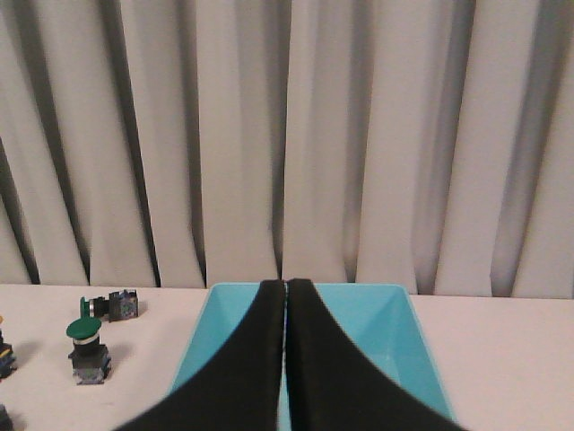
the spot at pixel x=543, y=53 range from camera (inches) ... 21
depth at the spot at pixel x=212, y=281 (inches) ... 29
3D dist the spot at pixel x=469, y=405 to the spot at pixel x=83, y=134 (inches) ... 24
